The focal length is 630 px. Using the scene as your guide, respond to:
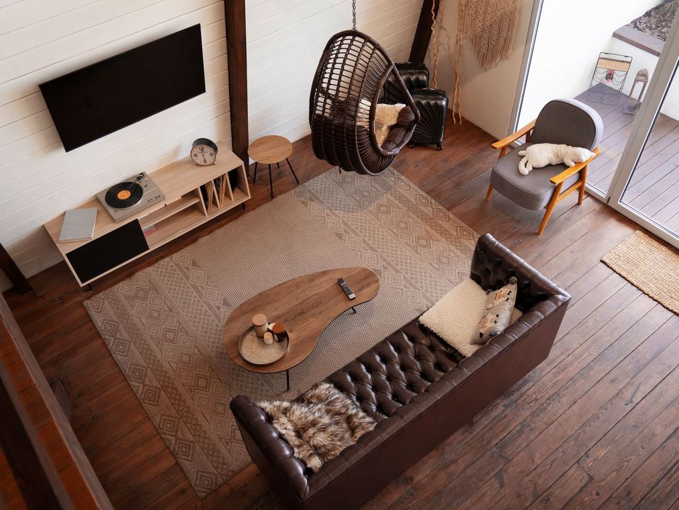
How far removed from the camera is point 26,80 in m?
3.90

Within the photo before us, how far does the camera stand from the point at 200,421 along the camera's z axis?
415cm

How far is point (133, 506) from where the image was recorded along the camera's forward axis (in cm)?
380

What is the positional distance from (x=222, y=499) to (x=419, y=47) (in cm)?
450

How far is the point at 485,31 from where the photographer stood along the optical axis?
18.1ft

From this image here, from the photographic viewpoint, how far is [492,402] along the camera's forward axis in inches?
163

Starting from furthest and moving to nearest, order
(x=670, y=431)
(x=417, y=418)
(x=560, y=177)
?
(x=560, y=177) → (x=670, y=431) → (x=417, y=418)

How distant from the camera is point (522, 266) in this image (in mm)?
3847

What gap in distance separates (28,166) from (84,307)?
1114 millimetres

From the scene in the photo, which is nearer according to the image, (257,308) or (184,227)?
(257,308)

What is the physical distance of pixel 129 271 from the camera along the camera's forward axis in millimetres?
5012

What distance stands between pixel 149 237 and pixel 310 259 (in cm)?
129

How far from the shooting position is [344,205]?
546 centimetres

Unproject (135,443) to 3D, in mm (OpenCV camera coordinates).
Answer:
(-1313, 1208, 4066)

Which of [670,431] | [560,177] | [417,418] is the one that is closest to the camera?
[417,418]

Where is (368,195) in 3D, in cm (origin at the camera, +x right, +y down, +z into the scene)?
(25, -52, 556)

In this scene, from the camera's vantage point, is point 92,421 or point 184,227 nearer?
point 92,421

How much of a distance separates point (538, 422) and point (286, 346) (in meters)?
1.71

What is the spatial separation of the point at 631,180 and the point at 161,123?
3746 mm

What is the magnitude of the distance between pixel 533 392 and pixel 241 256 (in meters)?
2.43

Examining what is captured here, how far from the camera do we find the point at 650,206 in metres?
5.10

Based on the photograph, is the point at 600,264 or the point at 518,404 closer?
the point at 518,404

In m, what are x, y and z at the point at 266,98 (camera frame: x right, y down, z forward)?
(-0.62, -1.33, 5.40)
